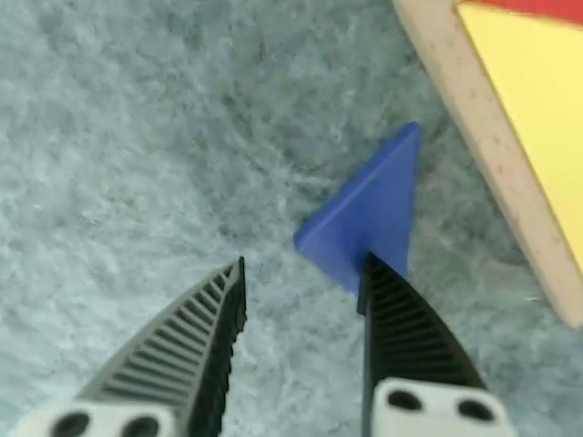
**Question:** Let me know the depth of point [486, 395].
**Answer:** Looks like 73mm.

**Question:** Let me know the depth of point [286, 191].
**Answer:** Looks like 114mm.

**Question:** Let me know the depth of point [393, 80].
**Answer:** Looks like 103mm.

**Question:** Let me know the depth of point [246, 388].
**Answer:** Looks like 143mm.

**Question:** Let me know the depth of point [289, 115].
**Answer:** Looks like 106mm.

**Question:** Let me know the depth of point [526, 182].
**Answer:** Looks like 108mm.

